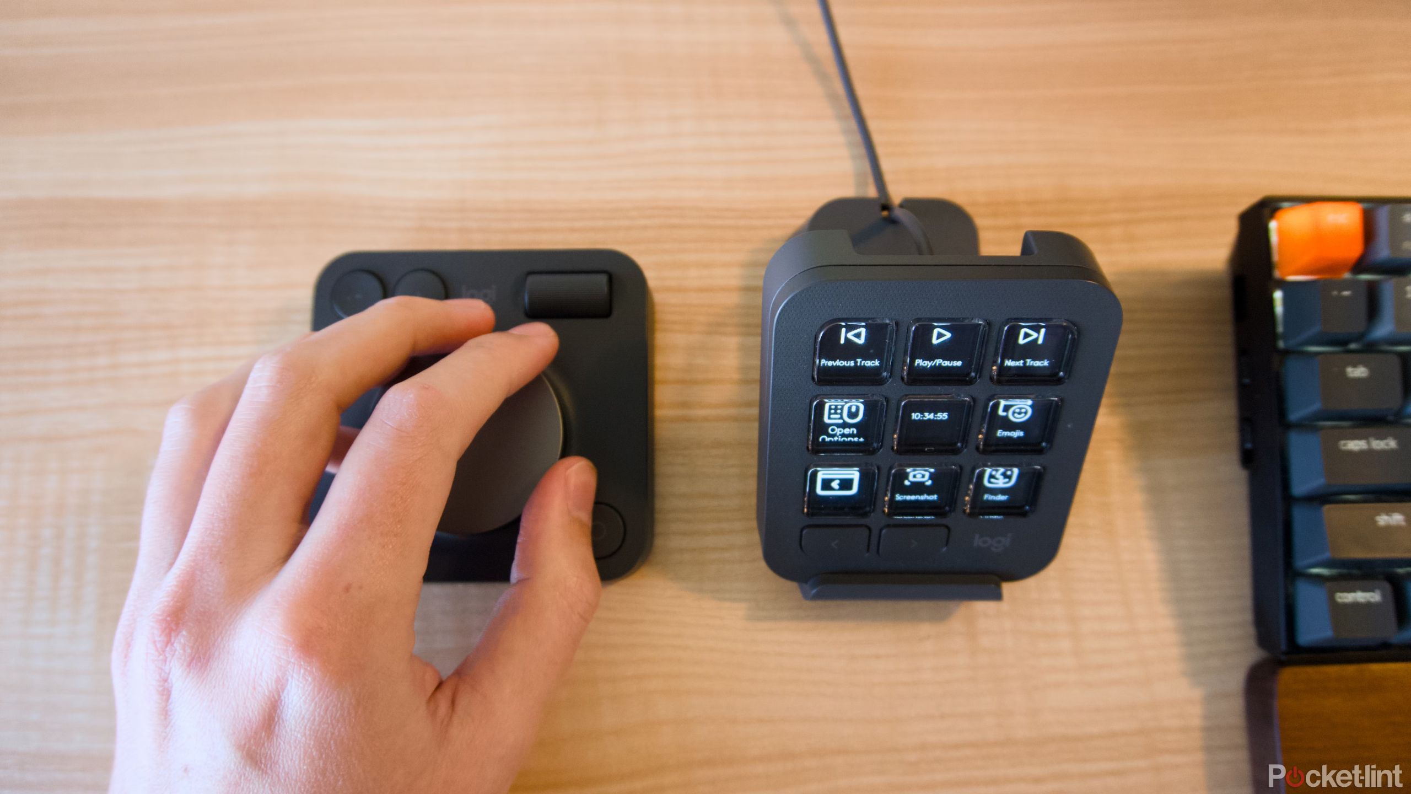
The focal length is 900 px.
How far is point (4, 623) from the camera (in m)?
0.234
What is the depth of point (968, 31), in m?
0.264
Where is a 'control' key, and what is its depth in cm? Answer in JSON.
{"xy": [1344, 612], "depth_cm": 21.1}
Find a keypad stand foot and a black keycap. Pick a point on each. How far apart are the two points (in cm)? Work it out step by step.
Keypad stand foot: pixel (902, 586), depth ~ 21.8 cm
Black keycap: pixel (1342, 386), depth ~ 21.4 cm
Difference in the image plane ~ 11.4 cm
Depth difference = 21.8 - 21.4 = 0.4 cm
Straight-line distance = sqrt(difference in the image plane**2 + depth difference**2) = sqrt(11.4**2 + 0.4**2) = 11.4 cm
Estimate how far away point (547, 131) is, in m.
0.261
